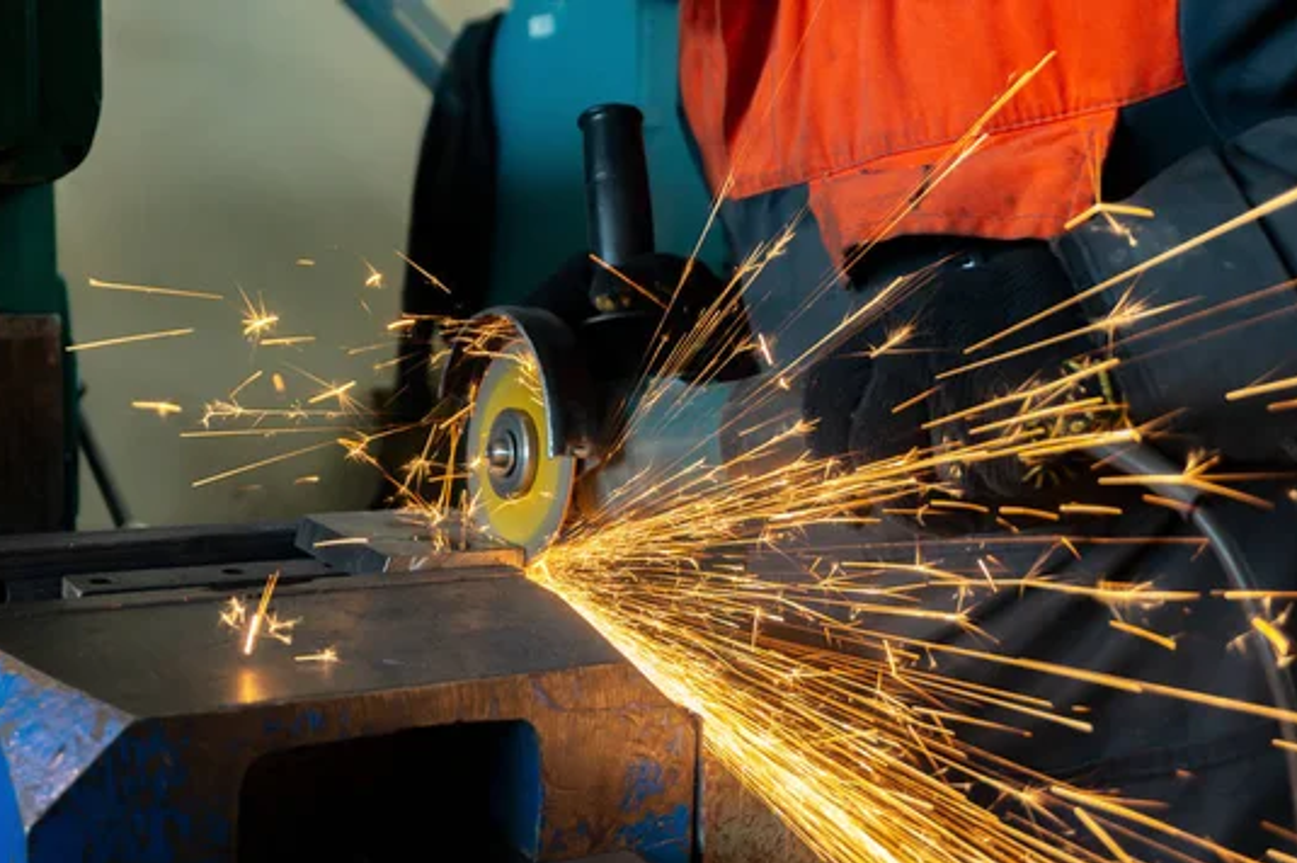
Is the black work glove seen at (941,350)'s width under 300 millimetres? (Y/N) Y.
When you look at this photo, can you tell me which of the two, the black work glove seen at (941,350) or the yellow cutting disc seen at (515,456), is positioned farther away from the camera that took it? yellow cutting disc
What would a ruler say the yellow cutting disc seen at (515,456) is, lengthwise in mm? 130
